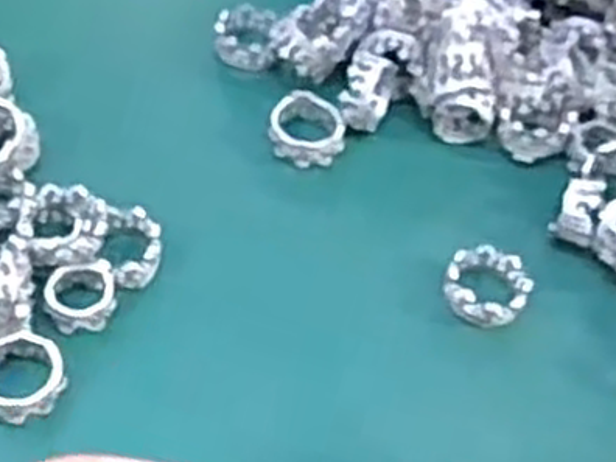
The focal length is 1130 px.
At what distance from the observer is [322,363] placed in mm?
374

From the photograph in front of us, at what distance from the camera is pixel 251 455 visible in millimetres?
353

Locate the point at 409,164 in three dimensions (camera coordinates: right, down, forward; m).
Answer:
(0.038, -0.024, 0.429)

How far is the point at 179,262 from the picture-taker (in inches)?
15.32

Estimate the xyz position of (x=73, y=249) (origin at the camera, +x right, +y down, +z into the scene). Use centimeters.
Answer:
(-7.8, 0.6, 37.4)

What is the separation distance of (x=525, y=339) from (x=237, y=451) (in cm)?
10.4

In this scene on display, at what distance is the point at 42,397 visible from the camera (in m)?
0.340

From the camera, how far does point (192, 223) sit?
0.399m

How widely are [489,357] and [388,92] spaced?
12.1 centimetres

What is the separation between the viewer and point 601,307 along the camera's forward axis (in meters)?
0.392

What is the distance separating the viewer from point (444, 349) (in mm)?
378

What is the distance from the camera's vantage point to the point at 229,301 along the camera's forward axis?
383mm

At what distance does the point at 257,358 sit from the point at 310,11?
0.146m

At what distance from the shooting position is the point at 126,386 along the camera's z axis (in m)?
0.359

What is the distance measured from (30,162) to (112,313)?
69mm

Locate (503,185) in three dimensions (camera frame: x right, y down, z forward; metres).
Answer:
(0.072, -0.016, 0.427)
